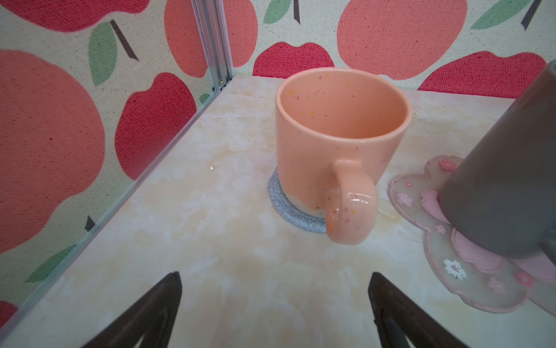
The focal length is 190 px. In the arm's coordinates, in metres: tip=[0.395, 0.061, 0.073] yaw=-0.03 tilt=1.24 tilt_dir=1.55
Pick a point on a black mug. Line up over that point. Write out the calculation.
Black mug: at (497, 197)
Going straight down, the gripper lands at: (276, 309)
Gap right in the image: about 0.159 m
Gap up in the image: about 0.052 m
Image right, in the arm's axes = (cos(yaw), sin(yaw)) = (cos(-0.03), sin(-0.03)) = (1.000, -0.030)
Image up, in the arm's axes = (-sin(yaw), cos(yaw)) = (0.030, 1.000)
Move = gap right * image right + gap up * image up = 0.159 * (1.000, -0.030) + 0.052 * (0.030, 1.000) = (0.161, 0.047) m
Goal = tip + move = (0.395, 0.061) + (0.161, 0.047) = (0.556, 0.108) m
Length of the move = sqrt(0.161^2 + 0.047^2) = 0.168 m
Lined up before moving (within 0.02 m)? 0.168 >= 0.02, so no
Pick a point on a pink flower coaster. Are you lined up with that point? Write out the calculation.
Pink flower coaster: at (495, 284)
Going straight down, the gripper lands at: (276, 309)
Gap right in the image: about 0.164 m
Gap up in the image: about 0.012 m
Image right, in the arm's axes = (cos(yaw), sin(yaw)) = (cos(-0.03), sin(-0.03)) = (1.000, -0.030)
Image up, in the arm's axes = (-sin(yaw), cos(yaw)) = (0.030, 1.000)
Move = gap right * image right + gap up * image up = 0.164 * (1.000, -0.030) + 0.012 * (0.030, 1.000) = (0.164, 0.007) m
Goal = tip + move = (0.395, 0.061) + (0.164, 0.007) = (0.559, 0.068) m
Length of the move = sqrt(0.164^2 + 0.007^2) = 0.164 m
Lined up (within 0.02 m)? 0.164 >= 0.02, so no
